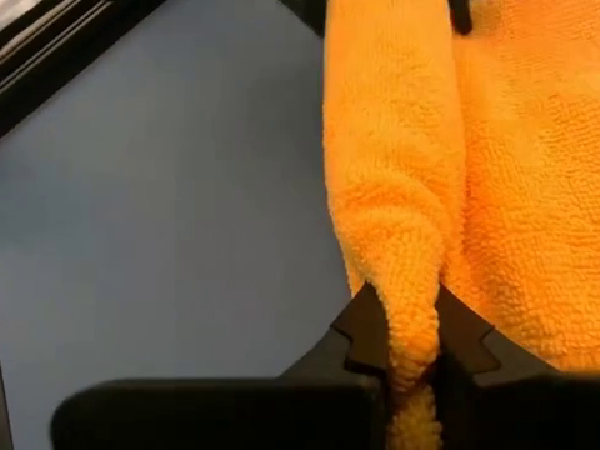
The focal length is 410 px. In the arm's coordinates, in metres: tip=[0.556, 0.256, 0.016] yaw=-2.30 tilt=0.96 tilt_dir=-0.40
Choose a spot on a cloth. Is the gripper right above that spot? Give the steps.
Cloth: pixel (391, 250)
Where the gripper would land: (398, 296)
Error right in the picture ≈ 0.006 m
Error up in the picture ≈ 0.003 m
Picture right, in the arm's axes = (cos(yaw), sin(yaw)) = (cos(-2.30), sin(-2.30)) = (-0.666, -0.746)
Picture up, in the arm's axes = (-sin(yaw), cos(yaw)) = (0.746, -0.666)
Move = error right × picture right + error up × picture up = 0.006 × (-0.666, -0.746) + 0.003 × (0.746, -0.666) = (-0.002, -0.006) m
Goal = tip + move = (0.556, 0.256) + (-0.002, -0.006) = (0.554, 0.250) m
Length of the move = √((-0.002)² + (-0.006)²) = 0.006 m
Lined up (within 0.02 m)? 0.006 < 0.02, so yes
